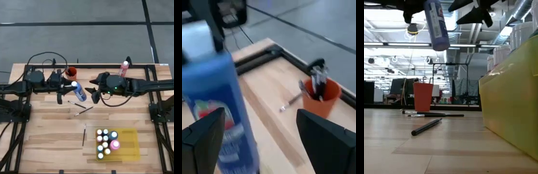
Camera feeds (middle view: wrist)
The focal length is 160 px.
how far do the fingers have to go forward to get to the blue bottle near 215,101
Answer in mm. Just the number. 18
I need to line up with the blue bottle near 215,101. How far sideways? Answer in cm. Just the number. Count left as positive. 3.6
